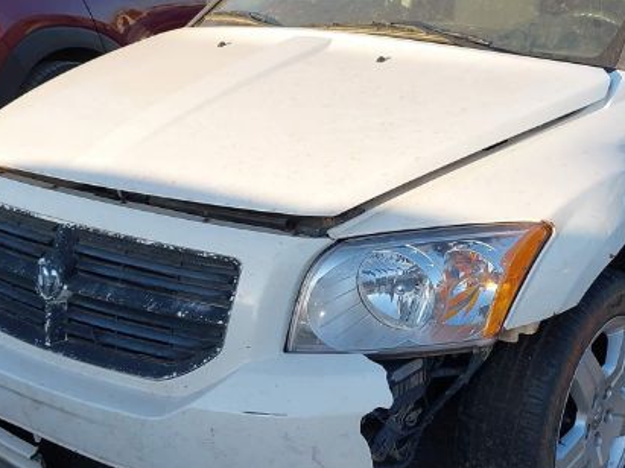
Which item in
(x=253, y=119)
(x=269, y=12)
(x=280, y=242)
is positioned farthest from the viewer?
(x=269, y=12)

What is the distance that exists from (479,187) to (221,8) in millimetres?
1933

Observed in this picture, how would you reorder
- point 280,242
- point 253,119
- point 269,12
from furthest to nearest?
point 269,12, point 253,119, point 280,242

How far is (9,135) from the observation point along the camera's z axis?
2.90m

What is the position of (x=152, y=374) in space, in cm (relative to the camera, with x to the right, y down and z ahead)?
(-36, 32, 234)

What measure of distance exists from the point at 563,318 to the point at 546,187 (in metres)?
0.34

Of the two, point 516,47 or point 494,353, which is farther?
point 516,47

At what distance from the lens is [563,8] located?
10.4ft

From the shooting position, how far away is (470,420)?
2414mm

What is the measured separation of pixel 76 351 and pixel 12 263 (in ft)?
1.03

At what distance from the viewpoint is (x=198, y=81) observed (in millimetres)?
3016

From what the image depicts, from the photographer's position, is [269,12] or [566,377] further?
[269,12]

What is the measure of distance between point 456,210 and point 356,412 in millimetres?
514

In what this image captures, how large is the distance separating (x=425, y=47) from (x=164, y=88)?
820 millimetres

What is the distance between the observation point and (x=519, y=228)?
7.45ft

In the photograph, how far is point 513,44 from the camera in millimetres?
3118

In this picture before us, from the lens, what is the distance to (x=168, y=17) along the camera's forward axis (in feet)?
19.8

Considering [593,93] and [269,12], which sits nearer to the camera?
[593,93]

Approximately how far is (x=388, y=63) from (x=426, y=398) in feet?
3.80

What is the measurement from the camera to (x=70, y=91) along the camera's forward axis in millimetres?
3152

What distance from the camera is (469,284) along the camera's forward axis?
2.25 metres

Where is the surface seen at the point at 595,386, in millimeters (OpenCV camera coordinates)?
(762, 414, 2651)

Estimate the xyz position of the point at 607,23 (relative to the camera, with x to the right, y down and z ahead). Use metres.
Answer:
(0.93, -0.66, 3.07)
